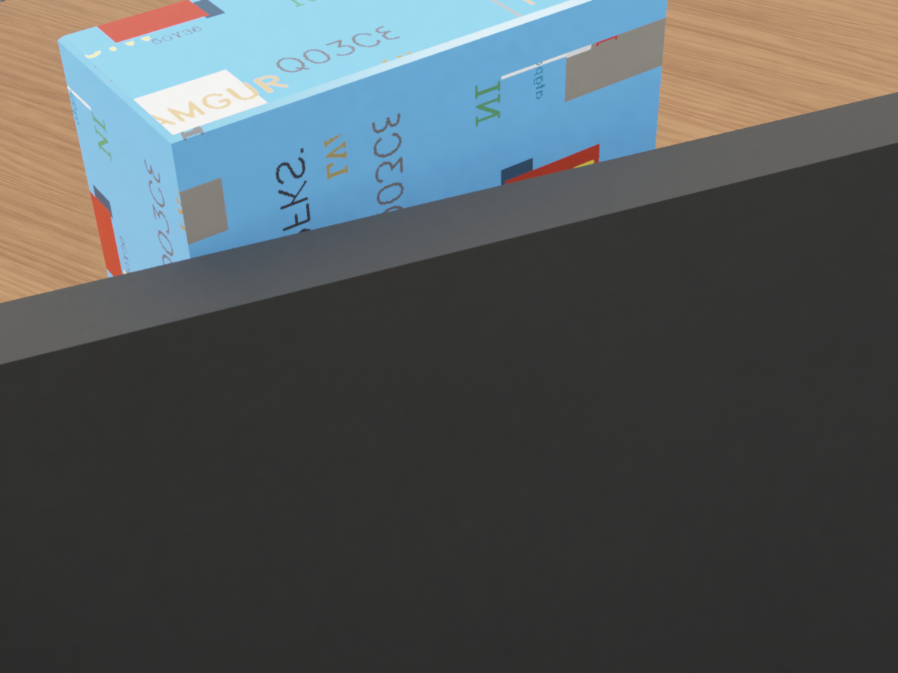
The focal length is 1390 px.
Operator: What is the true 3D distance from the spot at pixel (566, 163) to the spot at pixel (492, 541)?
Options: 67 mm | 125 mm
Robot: 67 mm
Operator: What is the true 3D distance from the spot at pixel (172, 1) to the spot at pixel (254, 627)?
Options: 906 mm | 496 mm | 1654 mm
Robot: 496 mm
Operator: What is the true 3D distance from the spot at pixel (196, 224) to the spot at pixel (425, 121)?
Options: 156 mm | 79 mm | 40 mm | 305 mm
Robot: 40 mm
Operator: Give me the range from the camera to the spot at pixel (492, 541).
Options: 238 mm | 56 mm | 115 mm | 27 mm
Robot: 238 mm
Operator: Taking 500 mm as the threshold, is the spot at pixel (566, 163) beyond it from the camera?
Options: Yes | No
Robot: No
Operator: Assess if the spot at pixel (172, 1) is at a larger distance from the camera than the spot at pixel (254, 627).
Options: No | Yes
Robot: Yes
